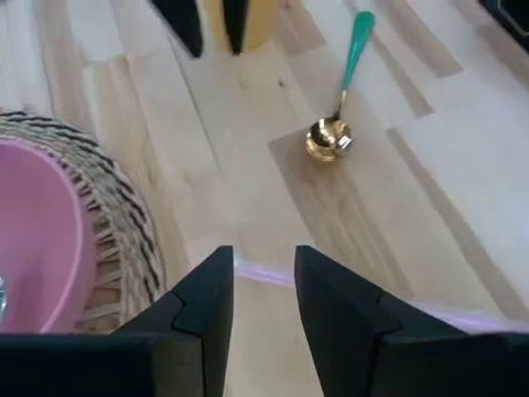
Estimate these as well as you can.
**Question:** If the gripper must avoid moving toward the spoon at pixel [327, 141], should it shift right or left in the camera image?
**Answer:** left

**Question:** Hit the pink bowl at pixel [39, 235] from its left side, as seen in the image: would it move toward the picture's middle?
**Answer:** yes

